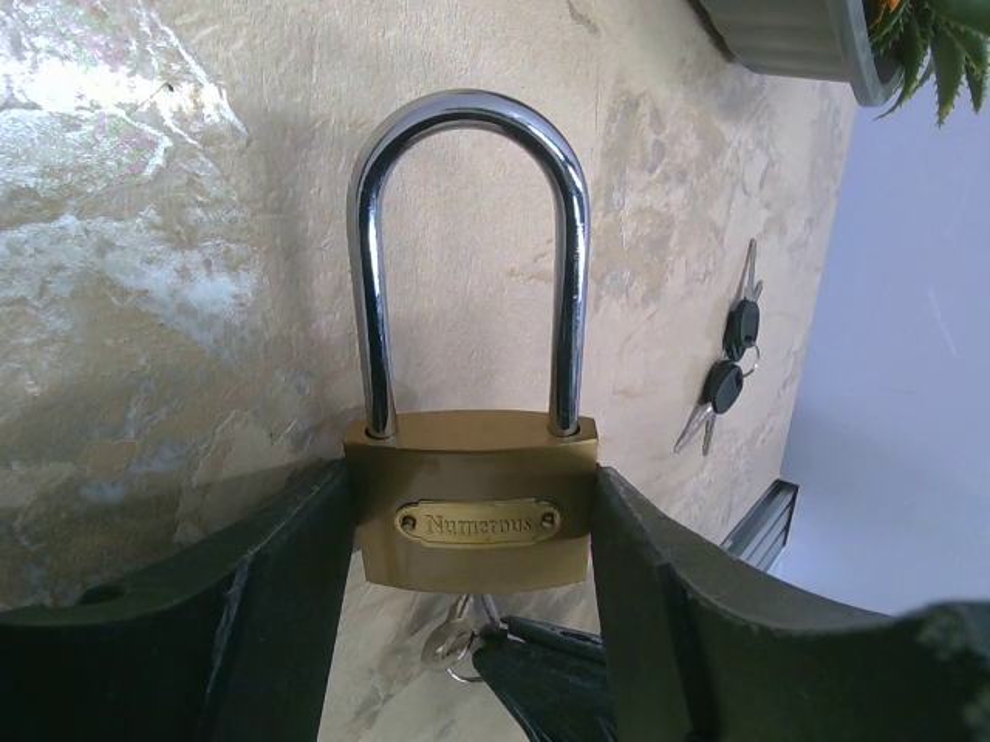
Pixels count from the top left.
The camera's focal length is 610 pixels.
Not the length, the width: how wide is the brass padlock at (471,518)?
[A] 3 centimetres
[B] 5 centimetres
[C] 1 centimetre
B
